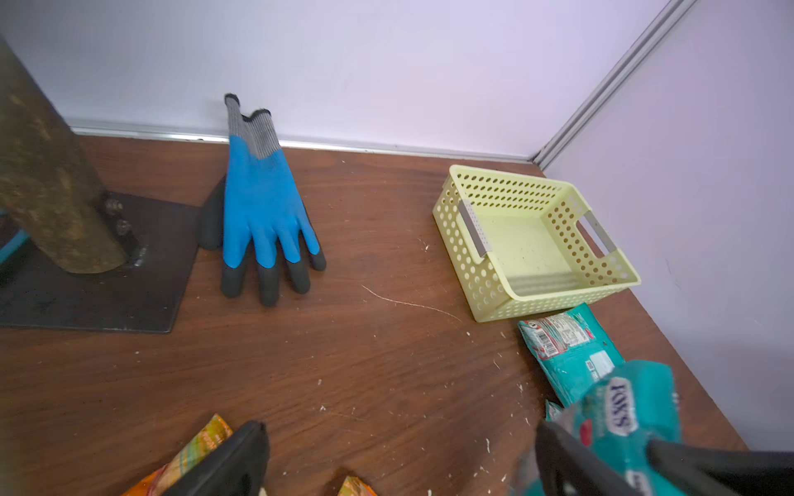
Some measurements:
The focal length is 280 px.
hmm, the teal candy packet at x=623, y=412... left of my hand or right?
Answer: Right
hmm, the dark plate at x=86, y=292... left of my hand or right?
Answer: Left
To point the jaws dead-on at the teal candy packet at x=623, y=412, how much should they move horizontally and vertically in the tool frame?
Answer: 13.3 cm right / 5.5 cm down
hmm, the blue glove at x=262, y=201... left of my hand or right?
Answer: Left
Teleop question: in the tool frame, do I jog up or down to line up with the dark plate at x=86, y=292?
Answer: Down
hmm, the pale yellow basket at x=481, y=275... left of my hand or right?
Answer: Right
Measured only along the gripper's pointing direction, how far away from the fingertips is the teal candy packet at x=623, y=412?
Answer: 4.8 cm
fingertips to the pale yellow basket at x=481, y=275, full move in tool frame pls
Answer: 10.9 cm right / 8.0 cm down / 25.4 cm forward
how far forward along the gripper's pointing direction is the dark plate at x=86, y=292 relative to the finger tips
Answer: 14.7 cm
